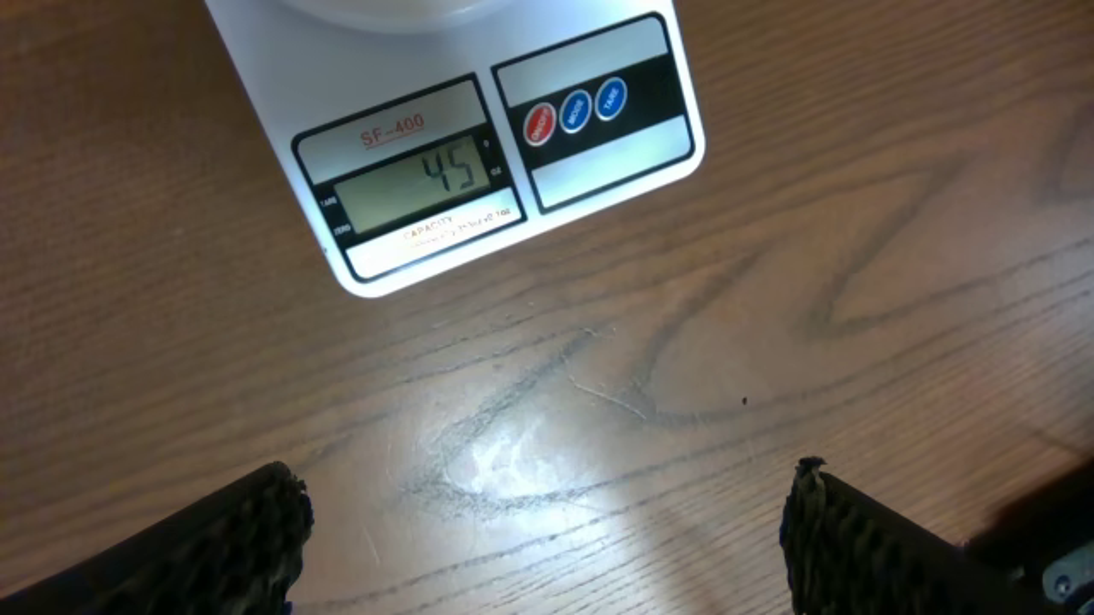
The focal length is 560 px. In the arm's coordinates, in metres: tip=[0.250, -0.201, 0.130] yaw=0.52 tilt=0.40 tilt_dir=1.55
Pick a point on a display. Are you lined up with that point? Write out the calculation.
Display: at (438, 176)
Spot straight below the gripper: (477, 352)
Error right in the picture ≈ -0.015 m
Error up in the picture ≈ 0.068 m
Picture right, in the arm's axes = (cos(yaw), sin(yaw)) = (cos(0.52), sin(0.52)) = (0.868, 0.497)
Picture up, in the arm's axes = (-sin(yaw), cos(yaw)) = (-0.497, 0.868)
Move = error right × picture right + error up × picture up = -0.015 × (0.868, 0.497) + 0.068 × (-0.497, 0.868) = (-0.047, 0.052) m
Target = tip + move = (0.250, -0.201) + (-0.047, 0.052) = (0.203, -0.149) m
Distance to move = √((-0.047)² + 0.052²) = 0.070 m
Lined up (within 0.02 m)? 0.070 ≥ 0.02, so no
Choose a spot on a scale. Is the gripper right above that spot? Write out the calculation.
Scale: at (472, 125)
Spot straight below the gripper: (477, 352)
Error right in the picture ≈ -0.003 m
Error up in the picture ≈ 0.086 m
Picture right, in the arm's axes = (cos(yaw), sin(yaw)) = (cos(0.52), sin(0.52)) = (0.868, 0.497)
Picture up, in the arm's axes = (-sin(yaw), cos(yaw)) = (-0.497, 0.868)
Move = error right × picture right + error up × picture up = -0.003 × (0.868, 0.497) + 0.086 × (-0.497, 0.868) = (-0.045, 0.073) m
Target = tip + move = (0.250, -0.201) + (-0.045, 0.073) = (0.205, -0.128) m
Distance to move = √((-0.045)² + 0.073²) = 0.086 m
Lined up (within 0.02 m)? 0.086 ≥ 0.02, so no
